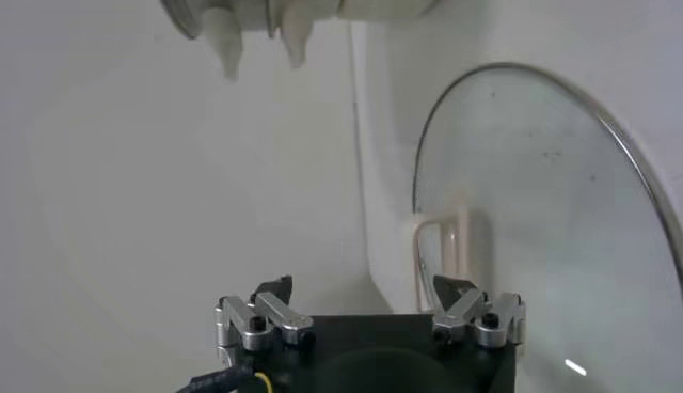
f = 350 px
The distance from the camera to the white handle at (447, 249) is 0.342 m.
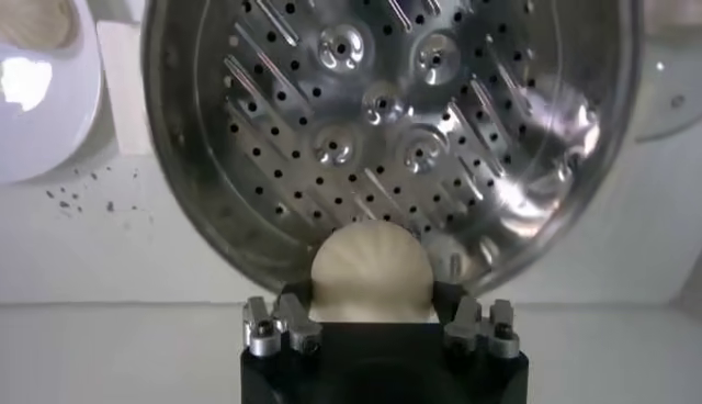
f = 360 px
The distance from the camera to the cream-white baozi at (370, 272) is 0.226 m.
